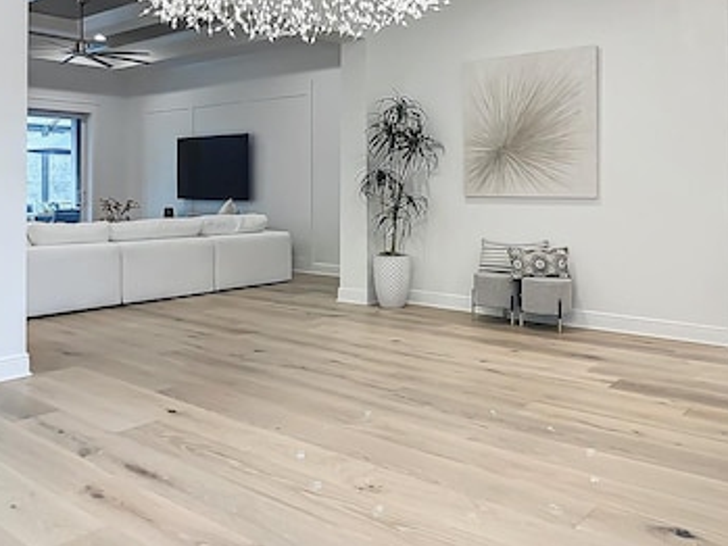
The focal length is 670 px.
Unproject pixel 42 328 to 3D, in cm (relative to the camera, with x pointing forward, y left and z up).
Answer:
(546, 258, -42)

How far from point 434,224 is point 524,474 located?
381 centimetres

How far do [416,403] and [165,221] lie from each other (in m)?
4.29

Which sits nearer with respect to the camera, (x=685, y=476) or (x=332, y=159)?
(x=685, y=476)

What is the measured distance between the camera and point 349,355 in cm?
457

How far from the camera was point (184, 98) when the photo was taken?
10.3 m

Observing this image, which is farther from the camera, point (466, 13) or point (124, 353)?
point (466, 13)

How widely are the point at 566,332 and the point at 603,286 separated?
0.48 m

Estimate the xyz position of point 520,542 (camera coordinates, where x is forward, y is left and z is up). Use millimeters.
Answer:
(2186, -491, -832)

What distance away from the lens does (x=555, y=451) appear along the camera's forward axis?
2.92 metres

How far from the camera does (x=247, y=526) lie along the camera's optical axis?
2.28 metres

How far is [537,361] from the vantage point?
4.39 meters

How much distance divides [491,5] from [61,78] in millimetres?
7697

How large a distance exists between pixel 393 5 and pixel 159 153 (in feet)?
26.7

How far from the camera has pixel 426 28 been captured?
6028 millimetres

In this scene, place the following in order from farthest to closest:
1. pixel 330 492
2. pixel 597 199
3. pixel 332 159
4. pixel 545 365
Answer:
pixel 332 159 → pixel 597 199 → pixel 545 365 → pixel 330 492

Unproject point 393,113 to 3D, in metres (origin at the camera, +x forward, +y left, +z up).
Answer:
(6.29, -0.29, 1.55)

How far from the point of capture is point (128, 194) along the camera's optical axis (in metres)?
11.5

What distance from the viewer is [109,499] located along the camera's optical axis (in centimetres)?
246

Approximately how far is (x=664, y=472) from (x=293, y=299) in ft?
15.3

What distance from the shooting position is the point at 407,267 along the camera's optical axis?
6.31 m

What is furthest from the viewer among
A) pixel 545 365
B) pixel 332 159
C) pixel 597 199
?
pixel 332 159
